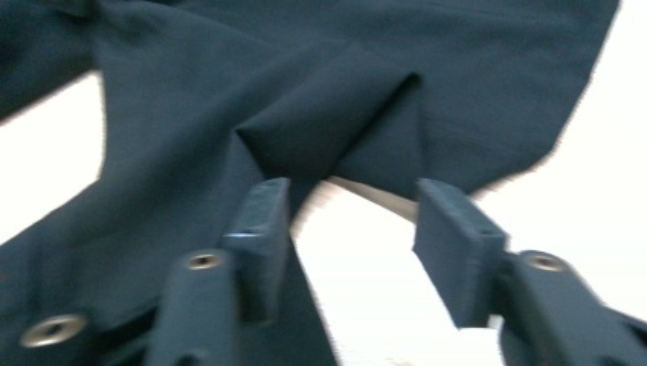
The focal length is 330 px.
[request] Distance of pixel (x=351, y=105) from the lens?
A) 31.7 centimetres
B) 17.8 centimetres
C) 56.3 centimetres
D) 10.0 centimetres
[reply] B
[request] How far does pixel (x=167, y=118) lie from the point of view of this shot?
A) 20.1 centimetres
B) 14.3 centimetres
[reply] A
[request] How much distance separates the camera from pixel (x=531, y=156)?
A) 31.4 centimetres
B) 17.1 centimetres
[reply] B
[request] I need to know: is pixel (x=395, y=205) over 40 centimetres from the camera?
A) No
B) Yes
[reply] A
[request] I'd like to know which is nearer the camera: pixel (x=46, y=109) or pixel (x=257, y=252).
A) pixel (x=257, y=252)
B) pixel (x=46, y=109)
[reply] A
